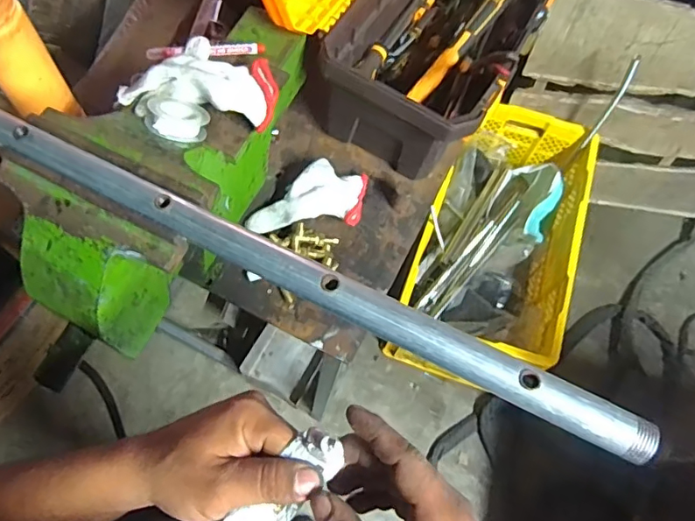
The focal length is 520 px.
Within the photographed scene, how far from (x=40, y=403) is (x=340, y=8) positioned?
123.0 cm

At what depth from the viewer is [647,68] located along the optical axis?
1.32m

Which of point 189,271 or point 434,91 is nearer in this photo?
point 189,271

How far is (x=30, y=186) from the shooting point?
0.45m

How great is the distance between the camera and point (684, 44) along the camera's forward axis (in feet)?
4.16

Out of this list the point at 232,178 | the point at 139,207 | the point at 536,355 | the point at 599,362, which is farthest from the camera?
the point at 599,362

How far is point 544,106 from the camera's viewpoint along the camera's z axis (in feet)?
4.79

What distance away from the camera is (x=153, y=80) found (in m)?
0.52

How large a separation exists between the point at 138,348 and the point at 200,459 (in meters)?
0.31

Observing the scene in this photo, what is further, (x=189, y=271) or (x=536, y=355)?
(x=536, y=355)

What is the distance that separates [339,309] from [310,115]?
46.3 centimetres

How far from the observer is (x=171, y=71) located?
51.6 cm

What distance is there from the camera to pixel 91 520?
31.7 centimetres

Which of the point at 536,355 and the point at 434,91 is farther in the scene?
the point at 536,355

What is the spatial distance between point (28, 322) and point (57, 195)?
34.02 inches

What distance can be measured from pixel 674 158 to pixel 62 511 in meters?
1.68

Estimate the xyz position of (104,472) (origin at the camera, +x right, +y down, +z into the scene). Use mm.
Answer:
(-151, 131, 309)

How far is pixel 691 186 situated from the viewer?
5.324 feet

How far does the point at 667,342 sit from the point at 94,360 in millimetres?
1599

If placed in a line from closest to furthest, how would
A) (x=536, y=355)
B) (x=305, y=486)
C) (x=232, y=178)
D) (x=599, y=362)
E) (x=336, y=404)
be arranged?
1. (x=305, y=486)
2. (x=232, y=178)
3. (x=536, y=355)
4. (x=336, y=404)
5. (x=599, y=362)

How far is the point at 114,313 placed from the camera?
0.49 metres

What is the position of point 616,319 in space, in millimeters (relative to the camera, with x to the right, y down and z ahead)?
(758, 168, 1596)

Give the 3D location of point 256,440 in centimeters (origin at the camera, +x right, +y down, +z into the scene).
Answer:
(-5.5, 10.8, 30.9)
